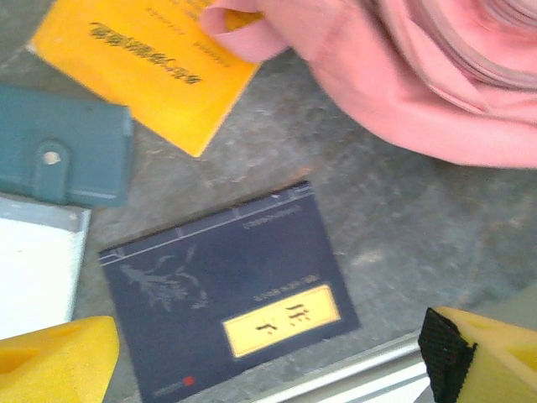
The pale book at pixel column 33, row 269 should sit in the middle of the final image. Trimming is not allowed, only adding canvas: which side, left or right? left
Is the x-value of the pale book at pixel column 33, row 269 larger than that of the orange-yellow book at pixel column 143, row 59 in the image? no
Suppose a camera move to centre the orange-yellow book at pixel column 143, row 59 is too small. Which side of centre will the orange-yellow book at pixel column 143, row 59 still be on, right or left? left
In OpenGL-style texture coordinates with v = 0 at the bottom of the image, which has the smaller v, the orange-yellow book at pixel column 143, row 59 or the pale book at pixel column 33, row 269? the pale book
